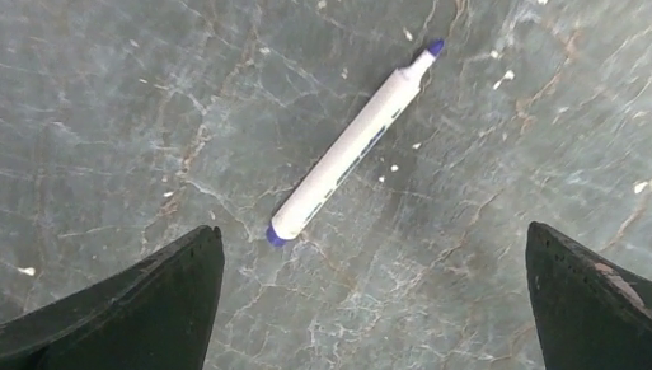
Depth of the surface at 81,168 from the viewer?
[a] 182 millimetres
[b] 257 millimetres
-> b
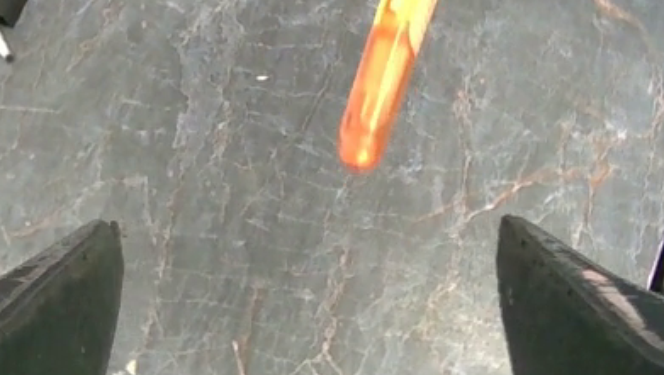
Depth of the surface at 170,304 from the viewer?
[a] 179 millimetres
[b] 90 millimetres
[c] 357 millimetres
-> c
